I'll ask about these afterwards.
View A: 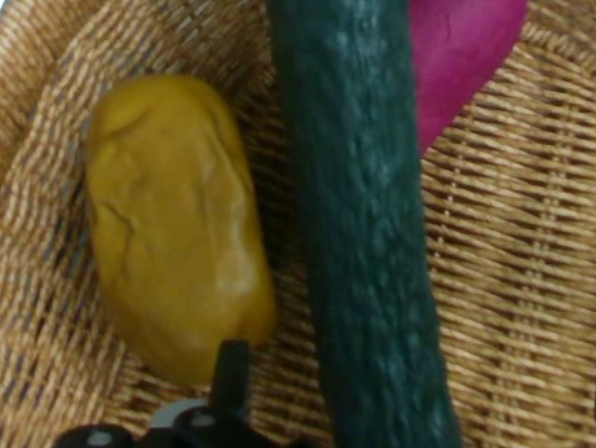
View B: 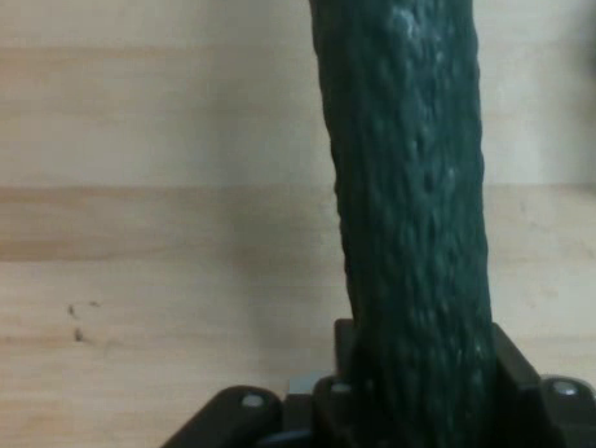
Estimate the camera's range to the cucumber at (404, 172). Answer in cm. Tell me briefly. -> The depth is 13.5 centimeters.
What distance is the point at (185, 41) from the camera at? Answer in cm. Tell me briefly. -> That's 25.0 centimeters.
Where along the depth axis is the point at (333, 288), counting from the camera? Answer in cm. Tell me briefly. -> Close to 23.4 centimeters.
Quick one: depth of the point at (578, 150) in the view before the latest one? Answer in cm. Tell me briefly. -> Estimated at 26.1 centimeters.
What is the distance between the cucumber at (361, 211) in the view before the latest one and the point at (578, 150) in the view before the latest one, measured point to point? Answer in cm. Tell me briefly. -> Estimated: 10.4 centimeters.
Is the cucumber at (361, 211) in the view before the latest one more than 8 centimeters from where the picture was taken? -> yes
